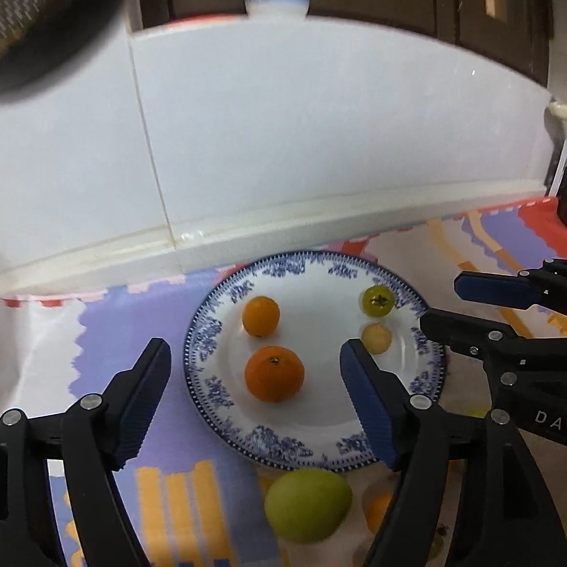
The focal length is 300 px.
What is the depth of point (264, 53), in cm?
20.1
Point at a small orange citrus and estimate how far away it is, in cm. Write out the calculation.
Position in the image: (273, 371)
Endpoints: (244, 374), (304, 374)
Span in pixels = 304 - 244 = 60 px
Real span: about 4.1 cm
Distance from the camera = focal length * real span / span in pixels = 300 * 4.1 / 60 = 20.5 cm
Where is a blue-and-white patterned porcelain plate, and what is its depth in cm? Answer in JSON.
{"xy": [313, 428], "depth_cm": 18.3}
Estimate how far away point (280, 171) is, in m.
0.278
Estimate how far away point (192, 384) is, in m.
0.209
